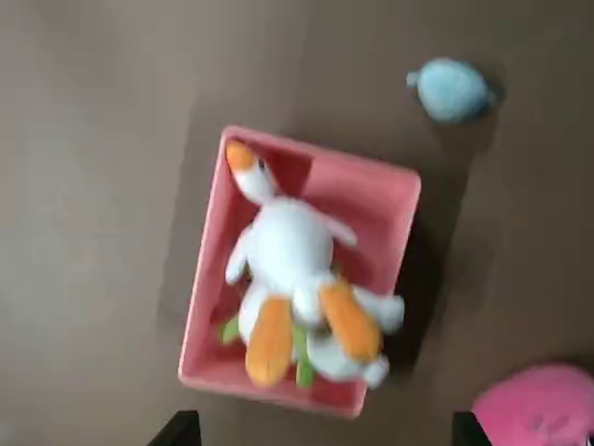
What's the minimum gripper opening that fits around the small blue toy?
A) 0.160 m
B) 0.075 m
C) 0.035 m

B

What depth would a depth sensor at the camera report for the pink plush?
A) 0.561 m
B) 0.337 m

A

